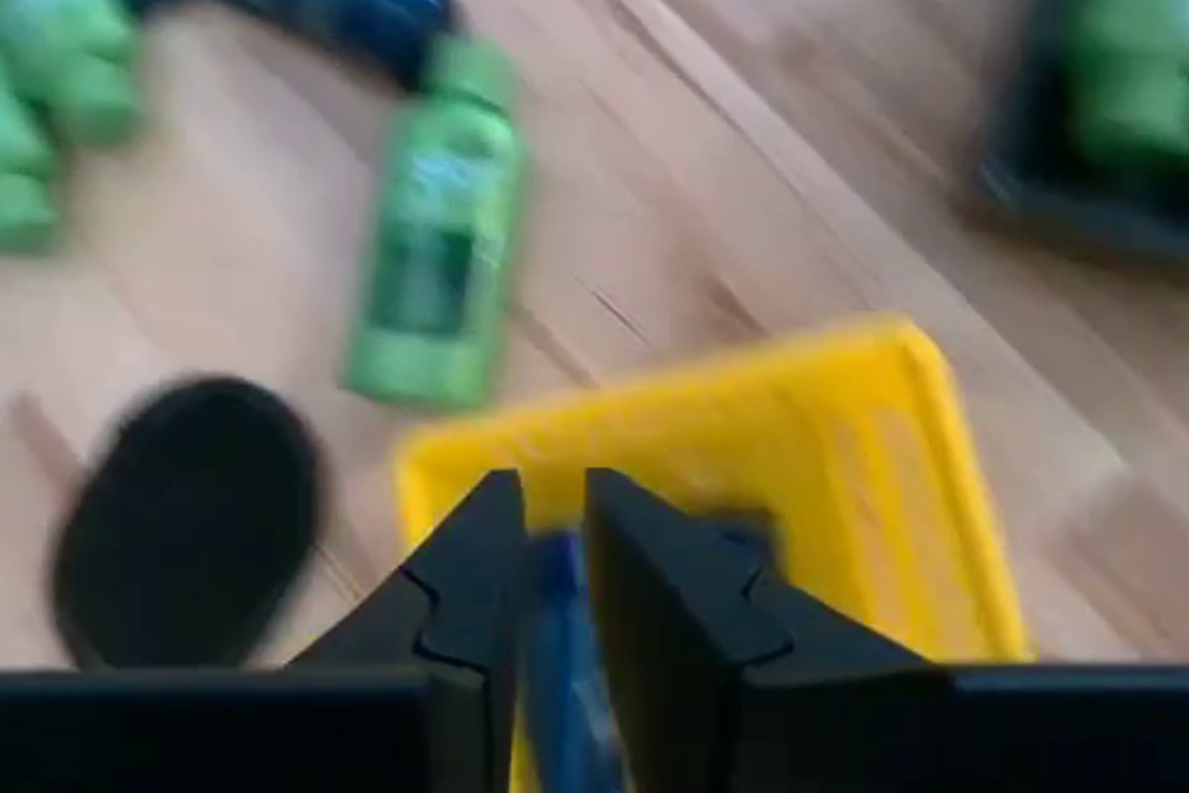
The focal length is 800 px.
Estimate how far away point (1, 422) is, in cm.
24.4
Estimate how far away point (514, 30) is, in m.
0.235
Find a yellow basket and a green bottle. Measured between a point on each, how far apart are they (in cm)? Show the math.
Yellow basket: at (806, 429), depth ~ 20.6 cm
Green bottle: at (431, 326), depth ~ 20.2 cm
Difference across the image ~ 10.1 cm
Depth difference = 20.6 - 20.2 = 0.4 cm
Straight-line distance = sqrt(difference across the image**2 + depth difference**2) = sqrt(10.1**2 + 0.4**2) = 10.1 cm
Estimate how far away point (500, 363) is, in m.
0.226
